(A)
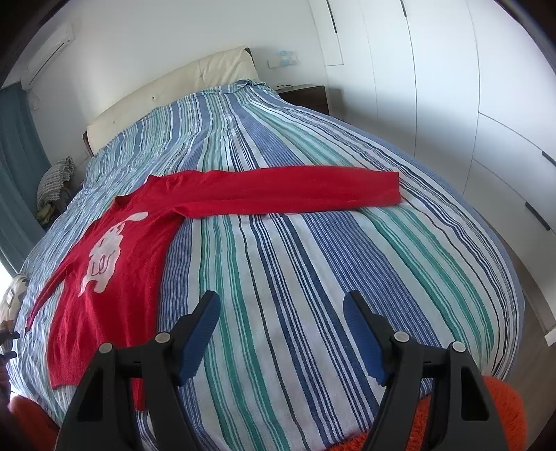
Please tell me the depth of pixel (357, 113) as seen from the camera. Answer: Approximately 136.5 centimeters.
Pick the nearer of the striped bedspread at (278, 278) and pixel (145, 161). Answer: The striped bedspread at (278, 278).
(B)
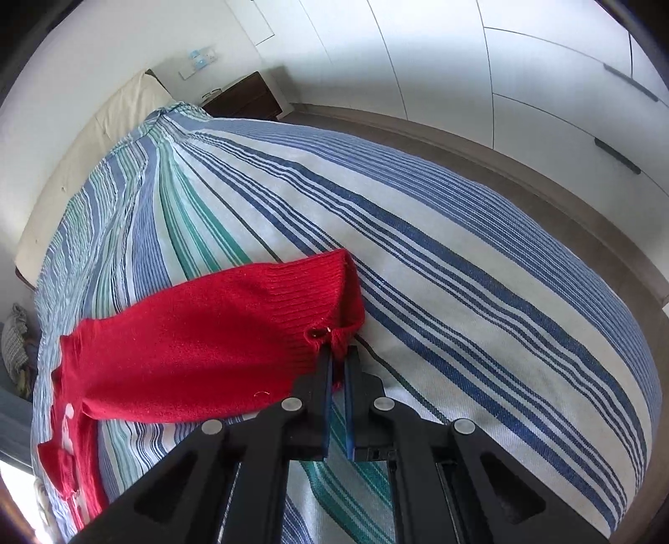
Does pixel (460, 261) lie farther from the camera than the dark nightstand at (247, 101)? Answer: Nope.
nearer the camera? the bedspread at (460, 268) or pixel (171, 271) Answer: The bedspread at (460, 268).
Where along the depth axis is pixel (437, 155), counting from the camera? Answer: Approximately 82.7 centimeters.
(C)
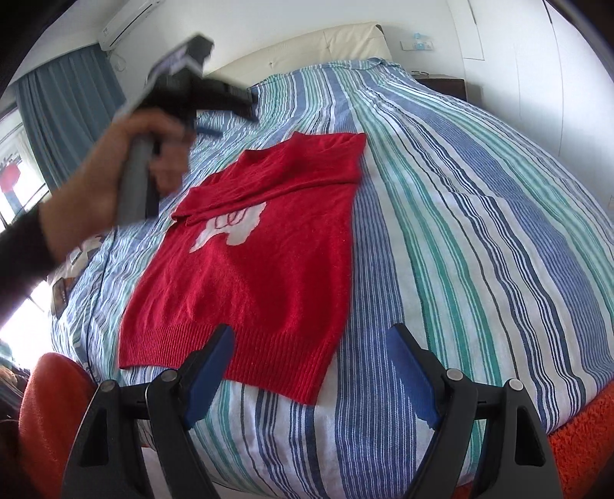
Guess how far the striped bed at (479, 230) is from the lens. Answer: Approximately 18.5 centimeters.
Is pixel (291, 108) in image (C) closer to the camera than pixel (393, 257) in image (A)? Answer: Nope.
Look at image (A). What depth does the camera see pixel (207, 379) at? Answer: Approximately 14.3 centimeters.
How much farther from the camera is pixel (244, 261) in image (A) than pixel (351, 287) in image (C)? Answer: 3.0 centimeters.
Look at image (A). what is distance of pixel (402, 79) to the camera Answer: Approximately 74.5 centimeters.
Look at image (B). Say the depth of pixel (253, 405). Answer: Approximately 10.3 centimeters.
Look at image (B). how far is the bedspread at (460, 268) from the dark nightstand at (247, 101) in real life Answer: Approximately 147.2 centimeters.
